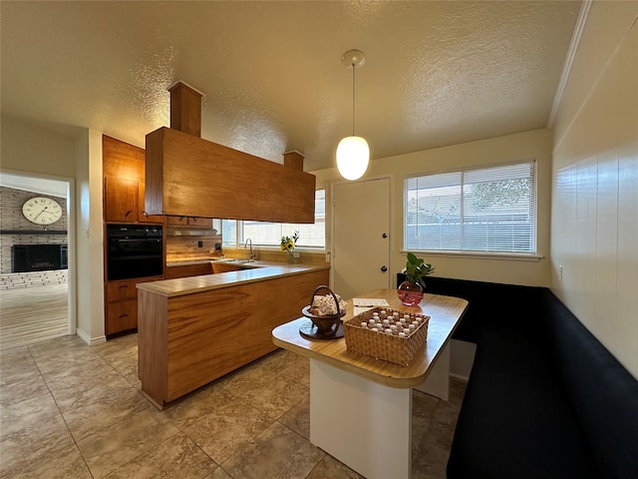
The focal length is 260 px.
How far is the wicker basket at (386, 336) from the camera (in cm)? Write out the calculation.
Edges: (343, 326), (426, 341)
True span ≈ 37.2 cm
Span in pixels = sqrt((426 - 343)^2 + (341 - 326)^2) = 84 px
Depth = focal length * true span / span in pixels = 260 * 37.2 / 84 = 115.1 cm
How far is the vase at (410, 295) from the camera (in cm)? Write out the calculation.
Edges: (397, 294), (423, 294)
True span ≈ 20.2 cm
Span in pixels = 423 - 397 = 26 px
Depth = focal length * true span / span in pixels = 260 * 20.2 / 26 = 202.0 cm
